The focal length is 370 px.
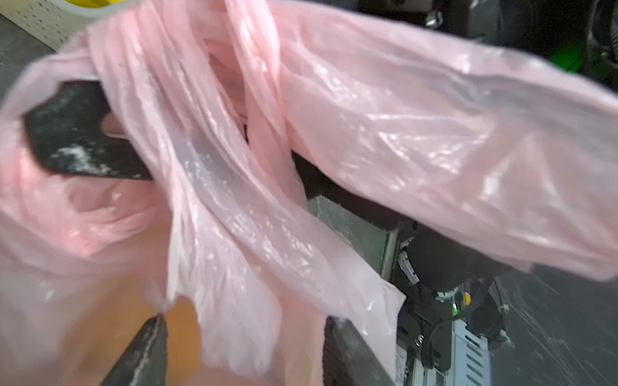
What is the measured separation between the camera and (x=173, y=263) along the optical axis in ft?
0.257

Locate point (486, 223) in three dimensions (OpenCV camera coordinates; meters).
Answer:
(0.033, 0.005, 0.079)

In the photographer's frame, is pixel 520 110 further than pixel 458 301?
No

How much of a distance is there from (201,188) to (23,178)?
39mm

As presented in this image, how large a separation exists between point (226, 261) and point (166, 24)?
5.2 cm

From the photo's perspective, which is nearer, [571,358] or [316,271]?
[316,271]

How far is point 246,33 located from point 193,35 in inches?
0.49

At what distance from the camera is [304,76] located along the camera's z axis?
0.073 meters

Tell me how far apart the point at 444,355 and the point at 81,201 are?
41.5 centimetres

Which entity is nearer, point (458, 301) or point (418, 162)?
point (418, 162)

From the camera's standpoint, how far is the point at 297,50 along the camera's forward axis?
0.073 metres

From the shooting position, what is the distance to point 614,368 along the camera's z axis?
1.758 ft

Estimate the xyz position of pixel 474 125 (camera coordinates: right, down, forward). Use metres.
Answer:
(0.031, -0.013, 0.076)

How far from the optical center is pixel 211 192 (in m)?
0.078

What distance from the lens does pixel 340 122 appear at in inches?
2.89

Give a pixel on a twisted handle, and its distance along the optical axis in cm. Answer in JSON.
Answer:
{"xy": [165, 47], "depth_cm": 7.1}

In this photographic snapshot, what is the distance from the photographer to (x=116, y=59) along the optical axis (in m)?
0.069

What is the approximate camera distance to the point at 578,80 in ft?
0.242
